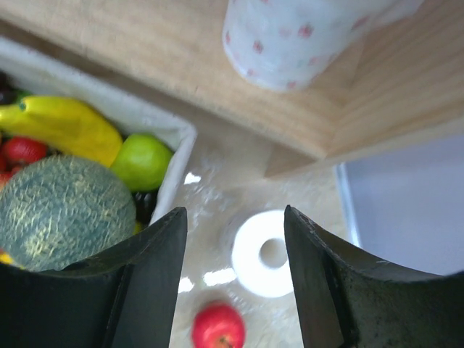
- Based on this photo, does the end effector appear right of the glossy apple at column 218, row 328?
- yes
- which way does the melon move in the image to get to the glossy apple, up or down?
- down
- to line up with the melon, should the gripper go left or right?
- left
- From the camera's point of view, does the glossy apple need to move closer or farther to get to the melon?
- closer
